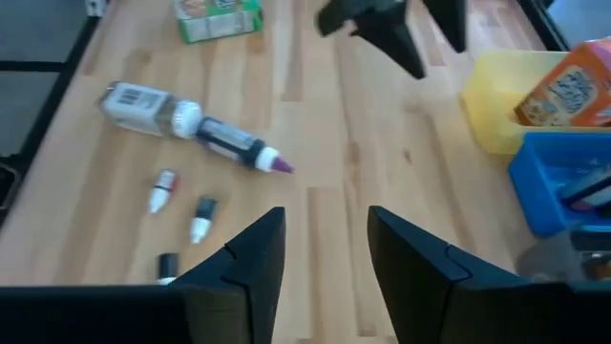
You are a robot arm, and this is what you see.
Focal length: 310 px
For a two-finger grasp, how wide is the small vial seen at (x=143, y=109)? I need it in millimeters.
For the small vial seen at (x=143, y=109), the width is 54 millimeters.
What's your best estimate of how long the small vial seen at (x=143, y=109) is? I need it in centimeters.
The physical length of the small vial seen at (x=143, y=109) comes to roughly 11.8 centimeters.
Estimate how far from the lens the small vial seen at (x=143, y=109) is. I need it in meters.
Looking through the camera, the small vial seen at (x=143, y=109) is about 0.351 meters away.
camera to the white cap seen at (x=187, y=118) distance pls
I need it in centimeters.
The white cap seen at (x=187, y=118) lies at roughly 35.4 centimeters from the camera.
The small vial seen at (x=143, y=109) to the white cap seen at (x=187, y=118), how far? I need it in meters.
The Euclidean distance from the small vial seen at (x=143, y=109) to the white cap seen at (x=187, y=118) measures 0.050 meters.
